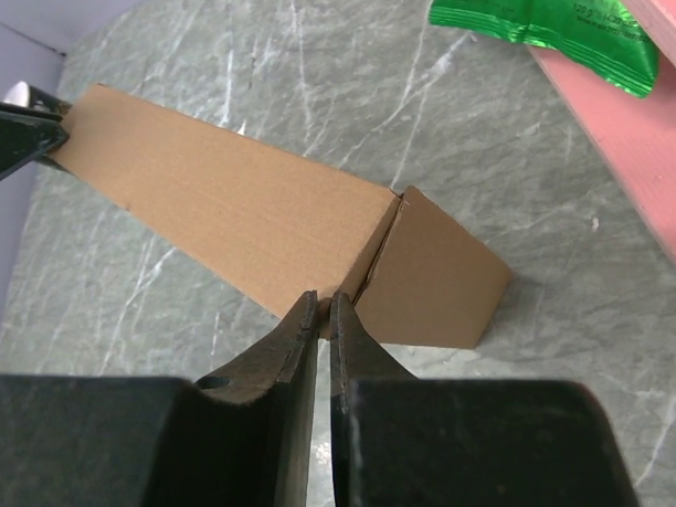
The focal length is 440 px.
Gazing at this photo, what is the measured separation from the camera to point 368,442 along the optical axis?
1.22 inches

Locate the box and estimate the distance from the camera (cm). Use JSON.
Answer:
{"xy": [222, 208], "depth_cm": 19.1}

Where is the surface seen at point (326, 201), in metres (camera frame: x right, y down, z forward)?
(-0.004, -0.020, 0.167)

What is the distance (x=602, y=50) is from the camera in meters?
0.232

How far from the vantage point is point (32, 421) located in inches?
1.26

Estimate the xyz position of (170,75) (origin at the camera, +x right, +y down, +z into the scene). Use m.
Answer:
(-0.232, -0.247, 0.598)

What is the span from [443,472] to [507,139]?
1.097ft

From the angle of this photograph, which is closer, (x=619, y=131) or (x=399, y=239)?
(x=399, y=239)

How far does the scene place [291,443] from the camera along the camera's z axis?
0.072 m

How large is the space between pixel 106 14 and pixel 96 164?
26.07 inches

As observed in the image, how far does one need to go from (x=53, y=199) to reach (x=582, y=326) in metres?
0.767

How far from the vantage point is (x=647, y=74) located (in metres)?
0.215

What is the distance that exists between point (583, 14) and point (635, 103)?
0.066 meters

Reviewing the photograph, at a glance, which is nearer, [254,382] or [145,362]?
[254,382]

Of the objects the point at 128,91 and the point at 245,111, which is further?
the point at 128,91

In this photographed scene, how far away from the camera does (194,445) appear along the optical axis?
3.8cm

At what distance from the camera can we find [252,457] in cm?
5.5

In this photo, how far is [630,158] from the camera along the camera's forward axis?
0.831 feet
